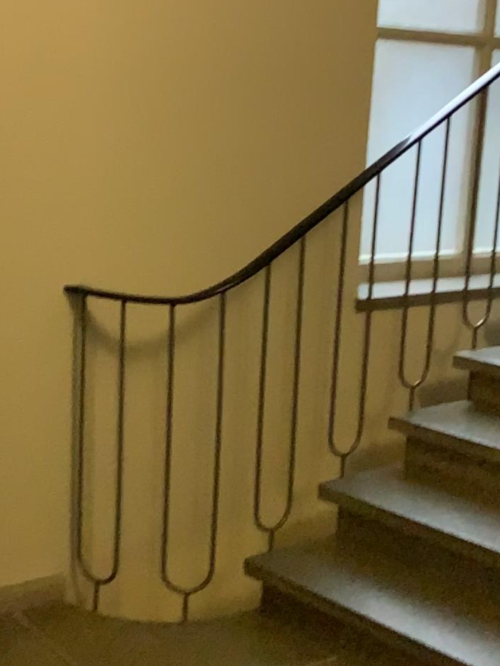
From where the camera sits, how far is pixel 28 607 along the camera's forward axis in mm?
3099

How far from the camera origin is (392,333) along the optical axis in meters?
3.92

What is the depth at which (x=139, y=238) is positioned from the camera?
10.5 ft

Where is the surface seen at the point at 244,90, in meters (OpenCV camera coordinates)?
(-0.02, -0.73, 3.36)

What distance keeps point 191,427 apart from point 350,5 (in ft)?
4.64

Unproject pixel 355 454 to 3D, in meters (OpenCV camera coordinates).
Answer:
(0.35, 0.41, 3.81)

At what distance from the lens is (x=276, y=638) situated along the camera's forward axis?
309 cm

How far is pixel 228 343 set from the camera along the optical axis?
137 inches

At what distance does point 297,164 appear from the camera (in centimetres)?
353

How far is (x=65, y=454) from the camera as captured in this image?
3163mm

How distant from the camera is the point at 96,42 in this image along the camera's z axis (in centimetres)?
299

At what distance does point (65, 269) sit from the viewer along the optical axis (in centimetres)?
305

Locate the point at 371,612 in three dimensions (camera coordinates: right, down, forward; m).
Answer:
(0.31, 0.71, 2.90)
